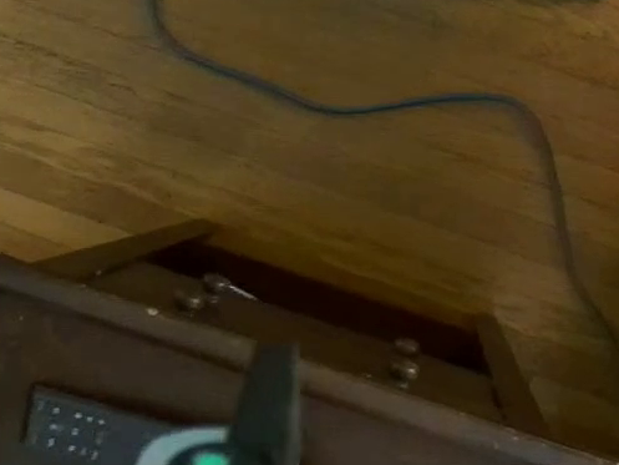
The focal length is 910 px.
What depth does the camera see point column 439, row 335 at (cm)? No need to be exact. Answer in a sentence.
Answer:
The depth of point column 439, row 335 is 113 centimeters.
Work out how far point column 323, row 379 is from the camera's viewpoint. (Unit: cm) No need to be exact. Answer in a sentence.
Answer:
Relative to the camera, point column 323, row 379 sits at a depth of 65 centimeters.
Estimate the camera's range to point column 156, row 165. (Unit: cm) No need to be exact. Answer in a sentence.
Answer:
In camera coordinates, point column 156, row 165 has a depth of 134 centimeters.
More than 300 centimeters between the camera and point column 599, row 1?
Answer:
No
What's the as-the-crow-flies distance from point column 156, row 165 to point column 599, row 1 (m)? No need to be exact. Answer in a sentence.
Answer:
distance from point column 156, row 165 to point column 599, row 1 is roughly 0.66 meters
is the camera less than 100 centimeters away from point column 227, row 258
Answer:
No
